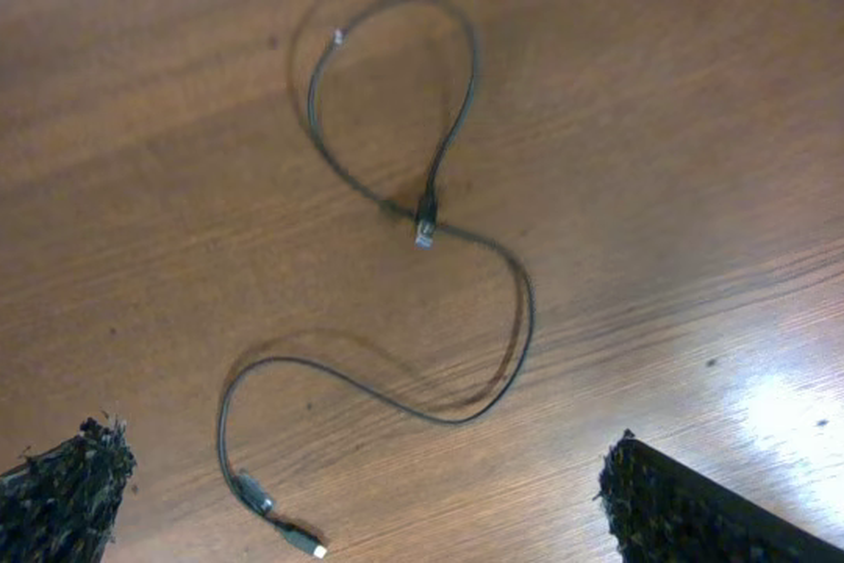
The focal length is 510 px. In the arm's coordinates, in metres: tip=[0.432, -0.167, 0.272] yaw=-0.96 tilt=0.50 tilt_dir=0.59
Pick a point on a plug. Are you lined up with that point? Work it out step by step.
Plug: pixel (424, 232)
Going straight down, the gripper lands at: (367, 345)
Error right in the image ≈ 0.040 m
Error up in the image ≈ 0.083 m
Image right, in the arm's axes = (cos(yaw), sin(yaw)) = (cos(-0.96), sin(-0.96)) = (0.574, -0.819)
Image up, in the arm's axes = (-sin(yaw), cos(yaw)) = (0.819, 0.574)
Move = error right × image right + error up × image up = 0.040 × (0.574, -0.819) + 0.083 × (0.819, 0.574) = (0.091, 0.015) m
Goal = tip + move = (0.432, -0.167) + (0.091, 0.015) = (0.523, -0.152) m
Distance to move = √(0.091² + 0.015²) = 0.092 m
Lined up (within 0.02 m)? 0.092 ≥ 0.02, so no
